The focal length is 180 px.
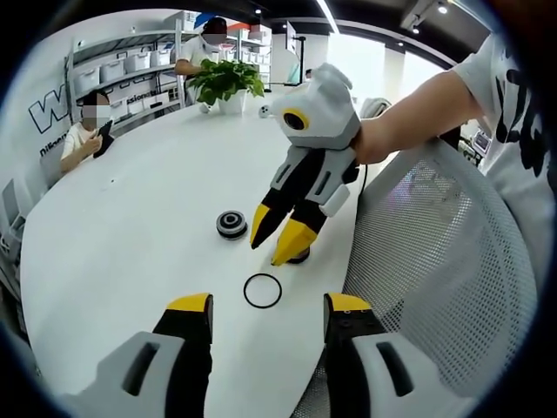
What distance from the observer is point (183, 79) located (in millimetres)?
1684

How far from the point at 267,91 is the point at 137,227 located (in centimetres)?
179.6

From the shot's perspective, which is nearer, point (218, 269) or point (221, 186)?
point (218, 269)

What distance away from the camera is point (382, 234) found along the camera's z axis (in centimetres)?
24.2

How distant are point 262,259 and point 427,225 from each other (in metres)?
0.217

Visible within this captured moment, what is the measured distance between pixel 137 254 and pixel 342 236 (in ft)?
1.022

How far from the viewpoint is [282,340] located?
156mm

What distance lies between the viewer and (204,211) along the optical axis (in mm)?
289

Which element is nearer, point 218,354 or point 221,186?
point 218,354

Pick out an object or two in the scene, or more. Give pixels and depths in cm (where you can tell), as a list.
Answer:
- loose black rubber ring [263, 290]
- potted plant [224, 80]: 62.6 cm

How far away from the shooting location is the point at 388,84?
3.299 metres

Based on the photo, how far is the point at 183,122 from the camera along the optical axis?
0.722 m

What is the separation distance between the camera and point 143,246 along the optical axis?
22.6 cm

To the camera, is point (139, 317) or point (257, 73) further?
point (257, 73)

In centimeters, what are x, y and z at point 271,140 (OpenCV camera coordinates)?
(-1.3, -21.2, 51.9)

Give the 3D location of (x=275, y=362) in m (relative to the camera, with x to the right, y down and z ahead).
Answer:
(-0.001, 0.149, 0.137)

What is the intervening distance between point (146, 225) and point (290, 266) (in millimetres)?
243

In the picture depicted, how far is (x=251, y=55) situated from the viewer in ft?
8.965
